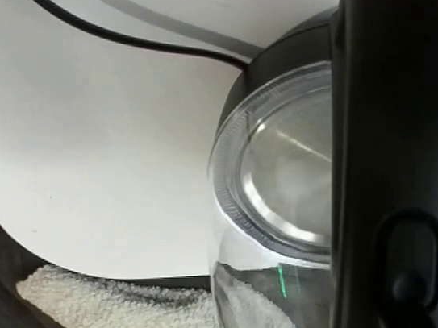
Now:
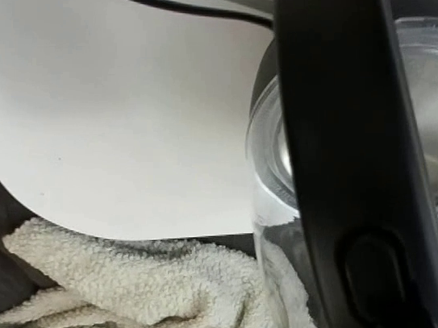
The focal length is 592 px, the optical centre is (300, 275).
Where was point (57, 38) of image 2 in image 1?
[42, 80]
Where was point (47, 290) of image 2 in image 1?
out of view
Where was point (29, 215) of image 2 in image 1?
[40, 261]
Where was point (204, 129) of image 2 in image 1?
[183, 167]
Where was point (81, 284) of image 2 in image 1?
out of view
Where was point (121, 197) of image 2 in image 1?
[107, 233]
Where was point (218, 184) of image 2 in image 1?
[199, 222]
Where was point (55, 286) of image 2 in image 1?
out of view
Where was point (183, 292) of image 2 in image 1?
out of view
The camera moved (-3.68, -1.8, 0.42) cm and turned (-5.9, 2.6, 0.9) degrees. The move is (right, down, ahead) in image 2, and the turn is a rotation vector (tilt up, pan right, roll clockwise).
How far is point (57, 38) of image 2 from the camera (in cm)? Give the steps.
In image 1: (42, 80)
Lens distortion: small
Corrected for the turn = (42, 80) rotated by (5.9, -2.6, -0.9) degrees = (-6, 9)
Parallax in x = -6 - 57 = -63 px
Pixels from centre = -6 - 300 = -306 px
Depth = (focal length · move right - pixels from centre · move ahead) / parallax = (592 · (-3.68) - (-306) · 0.42) / (-63) = (-2178.56 - (-128.52)) / (-63) = -2050.04 / (-63) = 32.5 cm
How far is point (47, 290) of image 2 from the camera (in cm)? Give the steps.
In image 1: out of view, so can't triangulate
Estimated depth ≈ 112.5 cm
